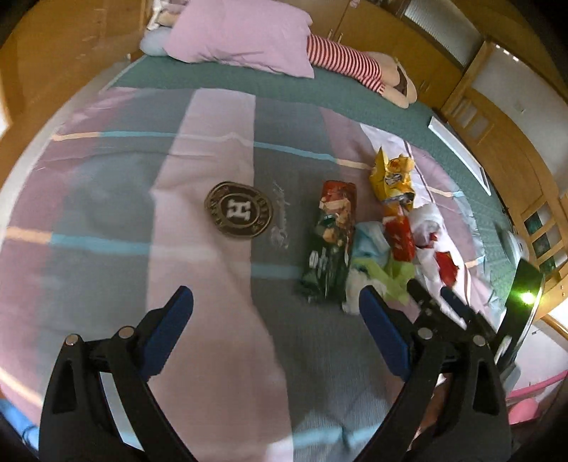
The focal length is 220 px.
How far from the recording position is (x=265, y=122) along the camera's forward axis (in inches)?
14.73

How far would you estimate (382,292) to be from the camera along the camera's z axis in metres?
0.218

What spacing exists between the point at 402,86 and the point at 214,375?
47.95 inches

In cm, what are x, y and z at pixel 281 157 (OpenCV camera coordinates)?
(1.0, -11.2, 33.1)

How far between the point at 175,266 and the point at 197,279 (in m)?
0.026

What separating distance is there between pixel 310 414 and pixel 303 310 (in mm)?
117

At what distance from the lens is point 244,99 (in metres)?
0.402

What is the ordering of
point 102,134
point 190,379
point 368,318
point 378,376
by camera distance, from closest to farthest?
point 368,318 → point 190,379 → point 378,376 → point 102,134

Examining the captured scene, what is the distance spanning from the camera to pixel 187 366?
0.158m

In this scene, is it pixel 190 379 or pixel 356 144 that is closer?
pixel 190 379

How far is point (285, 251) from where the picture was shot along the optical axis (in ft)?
0.814

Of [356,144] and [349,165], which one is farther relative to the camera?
[356,144]

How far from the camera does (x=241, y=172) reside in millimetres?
291

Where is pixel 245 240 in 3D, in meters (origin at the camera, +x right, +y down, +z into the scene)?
(-0.033, 0.013, 0.242)

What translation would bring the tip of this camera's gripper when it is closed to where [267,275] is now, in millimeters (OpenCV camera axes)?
(-8, 15, 97)

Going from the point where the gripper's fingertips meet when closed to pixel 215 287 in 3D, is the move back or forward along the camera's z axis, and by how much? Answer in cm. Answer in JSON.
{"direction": "forward", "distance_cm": 7.4}

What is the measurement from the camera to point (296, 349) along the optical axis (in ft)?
0.635

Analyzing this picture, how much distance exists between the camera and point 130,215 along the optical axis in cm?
21.4

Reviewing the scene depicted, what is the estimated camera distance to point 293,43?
54.7cm

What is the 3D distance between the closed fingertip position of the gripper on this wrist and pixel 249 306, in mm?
88

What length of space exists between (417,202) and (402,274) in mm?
227

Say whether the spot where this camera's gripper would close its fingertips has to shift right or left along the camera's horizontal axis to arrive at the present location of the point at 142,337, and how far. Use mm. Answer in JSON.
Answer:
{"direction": "left", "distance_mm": 52}

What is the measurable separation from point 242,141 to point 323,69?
71.0 cm

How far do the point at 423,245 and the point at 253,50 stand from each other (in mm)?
660

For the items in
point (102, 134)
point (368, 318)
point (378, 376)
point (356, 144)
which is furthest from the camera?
point (356, 144)

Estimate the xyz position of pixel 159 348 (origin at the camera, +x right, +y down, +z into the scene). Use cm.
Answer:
(-4.8, 5.0, 7.1)
